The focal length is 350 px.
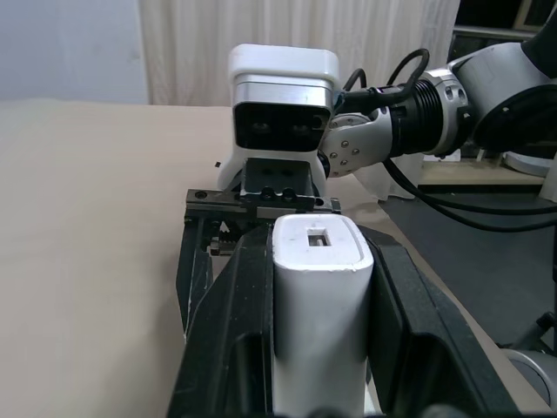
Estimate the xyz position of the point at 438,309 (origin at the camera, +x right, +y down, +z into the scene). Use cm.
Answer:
(3.0, 1.9, 6.4)

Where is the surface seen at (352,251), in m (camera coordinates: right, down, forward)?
(0.016, 0.009, 0.077)

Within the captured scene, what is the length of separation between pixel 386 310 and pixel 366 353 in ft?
0.059

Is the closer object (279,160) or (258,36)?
(279,160)

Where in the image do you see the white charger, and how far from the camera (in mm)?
(318, 305), 72 mm

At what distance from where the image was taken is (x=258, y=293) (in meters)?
0.065

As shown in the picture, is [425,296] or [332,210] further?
[332,210]

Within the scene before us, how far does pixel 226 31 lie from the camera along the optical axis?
3.917ft

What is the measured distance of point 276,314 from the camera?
7.5cm

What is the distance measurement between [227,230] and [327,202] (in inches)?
2.14

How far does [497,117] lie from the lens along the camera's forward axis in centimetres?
24.3

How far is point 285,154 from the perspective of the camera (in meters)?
0.170

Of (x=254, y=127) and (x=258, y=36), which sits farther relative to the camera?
(x=258, y=36)

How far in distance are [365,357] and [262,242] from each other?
3.6 centimetres

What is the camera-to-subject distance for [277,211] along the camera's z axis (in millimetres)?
167

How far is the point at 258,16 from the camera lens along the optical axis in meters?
1.165

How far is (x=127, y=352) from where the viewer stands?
0.175 m

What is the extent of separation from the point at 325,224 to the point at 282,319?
2.9cm
